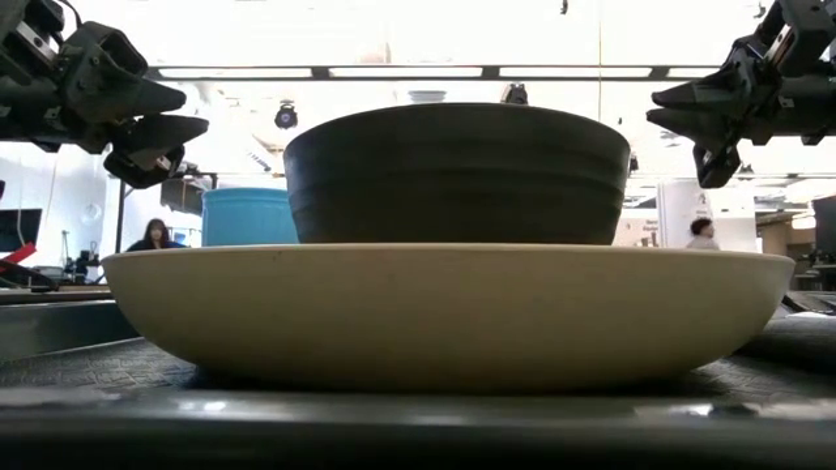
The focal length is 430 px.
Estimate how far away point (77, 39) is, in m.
0.366
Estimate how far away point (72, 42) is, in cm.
36.5
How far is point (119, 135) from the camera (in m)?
0.387
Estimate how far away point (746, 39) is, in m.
0.409
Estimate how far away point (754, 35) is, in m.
0.409
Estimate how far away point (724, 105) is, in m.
0.373
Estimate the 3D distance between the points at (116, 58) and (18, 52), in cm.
9.1
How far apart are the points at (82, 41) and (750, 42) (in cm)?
60.6
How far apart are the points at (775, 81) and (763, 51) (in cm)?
6.7
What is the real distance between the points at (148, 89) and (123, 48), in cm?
9.1
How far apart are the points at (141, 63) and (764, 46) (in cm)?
59.0
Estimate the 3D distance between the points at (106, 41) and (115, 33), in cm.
1.1
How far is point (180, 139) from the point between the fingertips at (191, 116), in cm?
2.6
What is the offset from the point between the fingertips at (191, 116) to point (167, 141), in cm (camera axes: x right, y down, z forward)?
-2.7, 1.8, 1.2
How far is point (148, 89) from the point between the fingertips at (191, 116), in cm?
3.5
